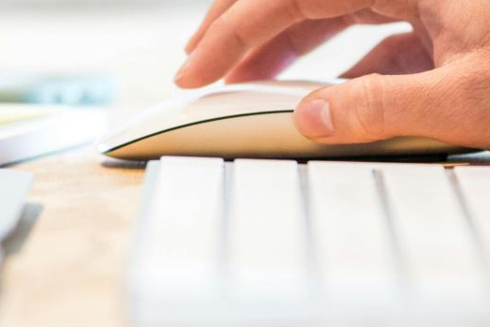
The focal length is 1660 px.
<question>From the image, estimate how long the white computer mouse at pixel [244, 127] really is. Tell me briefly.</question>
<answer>Probably 10.8 cm.</answer>
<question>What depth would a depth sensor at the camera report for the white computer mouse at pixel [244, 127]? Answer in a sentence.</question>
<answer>The camera is 49.3 cm from the white computer mouse at pixel [244, 127].</answer>
